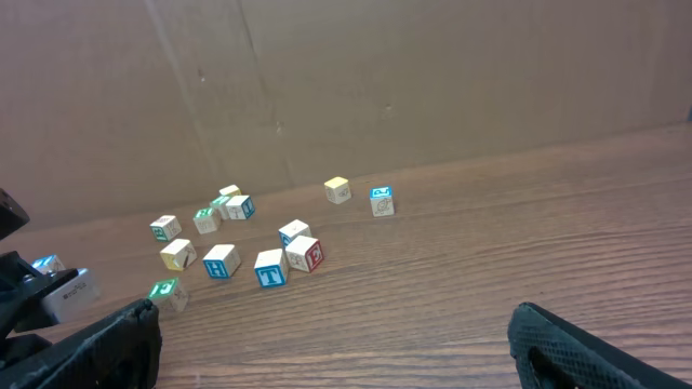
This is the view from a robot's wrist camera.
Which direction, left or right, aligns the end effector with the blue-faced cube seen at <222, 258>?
left

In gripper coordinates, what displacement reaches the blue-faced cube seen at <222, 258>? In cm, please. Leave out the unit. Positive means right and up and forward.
(-14.9, -17.9, 28.2)

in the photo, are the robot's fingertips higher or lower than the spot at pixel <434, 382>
Higher.

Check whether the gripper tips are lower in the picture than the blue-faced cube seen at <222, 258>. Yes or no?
Yes.

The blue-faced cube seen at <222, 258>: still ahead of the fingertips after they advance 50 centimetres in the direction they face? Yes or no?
No.

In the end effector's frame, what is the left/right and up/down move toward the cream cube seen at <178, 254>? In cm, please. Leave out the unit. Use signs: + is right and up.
(-22.2, -19.8)

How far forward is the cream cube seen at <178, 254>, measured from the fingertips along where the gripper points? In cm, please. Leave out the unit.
31.9

